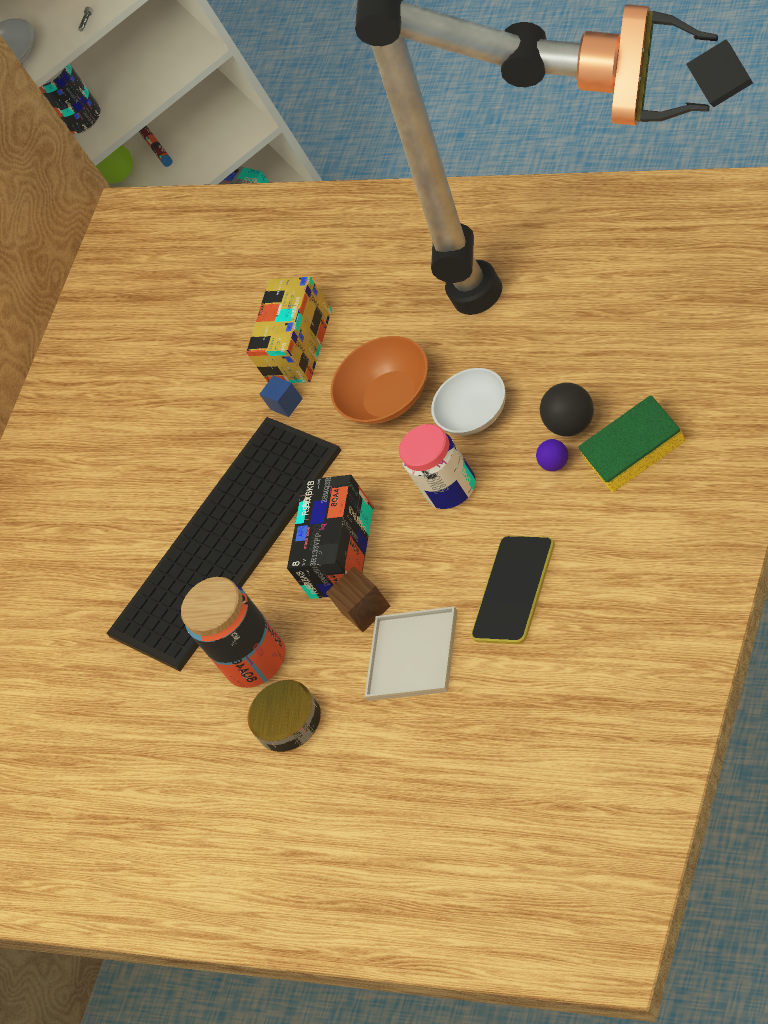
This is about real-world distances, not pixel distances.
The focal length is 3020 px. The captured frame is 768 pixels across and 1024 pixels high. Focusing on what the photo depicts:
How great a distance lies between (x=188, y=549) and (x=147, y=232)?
59.6cm

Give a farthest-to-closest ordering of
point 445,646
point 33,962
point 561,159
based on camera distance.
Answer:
1. point 561,159
2. point 33,962
3. point 445,646

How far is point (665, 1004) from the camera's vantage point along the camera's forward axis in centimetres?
398.8

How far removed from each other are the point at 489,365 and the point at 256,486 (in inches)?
13.25

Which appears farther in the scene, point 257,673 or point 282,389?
point 282,389

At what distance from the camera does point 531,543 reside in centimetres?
366.1

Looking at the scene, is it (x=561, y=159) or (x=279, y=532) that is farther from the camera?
(x=561, y=159)

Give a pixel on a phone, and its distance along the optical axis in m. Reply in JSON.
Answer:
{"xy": [513, 589], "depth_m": 3.632}

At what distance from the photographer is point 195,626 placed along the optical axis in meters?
3.63

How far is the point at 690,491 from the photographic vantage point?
11.876 ft

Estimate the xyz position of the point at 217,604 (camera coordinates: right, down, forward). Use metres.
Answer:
(-0.200, 0.111, 3.632)

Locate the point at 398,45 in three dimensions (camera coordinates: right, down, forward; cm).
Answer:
(1.7, -54.7, 354.6)

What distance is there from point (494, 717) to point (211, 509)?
1.797 ft

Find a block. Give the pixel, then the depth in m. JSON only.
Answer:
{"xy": [719, 73], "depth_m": 3.546}

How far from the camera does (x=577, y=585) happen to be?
3.61 metres

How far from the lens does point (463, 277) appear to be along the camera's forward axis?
386.5 cm

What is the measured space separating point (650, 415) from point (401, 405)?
364mm

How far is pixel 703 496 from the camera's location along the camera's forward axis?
3.61 metres

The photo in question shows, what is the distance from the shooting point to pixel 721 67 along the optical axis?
3545 millimetres
